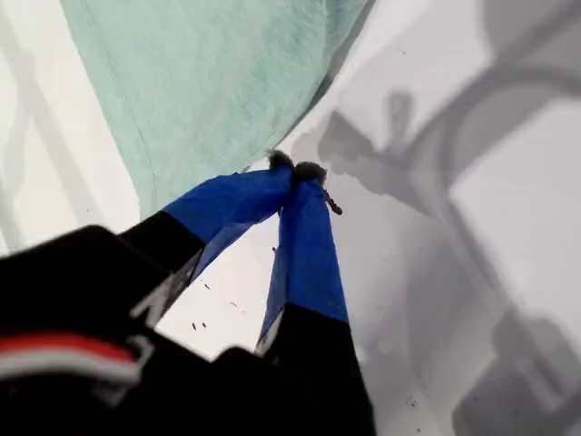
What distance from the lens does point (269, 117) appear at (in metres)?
0.21

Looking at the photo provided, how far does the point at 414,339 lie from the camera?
7.58 inches

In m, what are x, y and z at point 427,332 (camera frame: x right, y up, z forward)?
(0.059, -0.048, 0.188)

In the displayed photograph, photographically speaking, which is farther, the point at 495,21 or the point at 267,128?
the point at 267,128

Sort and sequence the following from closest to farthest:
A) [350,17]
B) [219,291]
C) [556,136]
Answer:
[556,136], [350,17], [219,291]

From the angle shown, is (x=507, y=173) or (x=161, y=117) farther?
(x=161, y=117)

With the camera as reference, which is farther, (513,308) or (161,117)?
(161,117)

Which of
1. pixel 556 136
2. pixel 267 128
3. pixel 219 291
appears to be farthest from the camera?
pixel 219 291

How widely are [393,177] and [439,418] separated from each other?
0.10 meters

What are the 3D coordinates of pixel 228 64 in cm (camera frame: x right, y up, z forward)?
(-3.0, 7.7, 22.6)

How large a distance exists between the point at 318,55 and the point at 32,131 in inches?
12.44

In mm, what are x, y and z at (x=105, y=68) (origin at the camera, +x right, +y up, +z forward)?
(-122, 100, 300)

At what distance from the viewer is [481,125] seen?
0.16m

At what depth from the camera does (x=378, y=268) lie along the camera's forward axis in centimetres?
19.6

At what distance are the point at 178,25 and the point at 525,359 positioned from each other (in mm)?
229

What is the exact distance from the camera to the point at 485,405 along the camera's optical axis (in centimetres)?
17.9

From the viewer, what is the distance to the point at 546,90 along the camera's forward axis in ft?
0.47

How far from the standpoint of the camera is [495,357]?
0.564 ft

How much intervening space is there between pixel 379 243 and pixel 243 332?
0.11 m

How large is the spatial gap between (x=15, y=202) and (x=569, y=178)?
0.48m

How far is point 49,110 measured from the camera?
1.205ft

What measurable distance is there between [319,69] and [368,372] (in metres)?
0.14

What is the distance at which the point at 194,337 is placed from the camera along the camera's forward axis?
0.976 ft
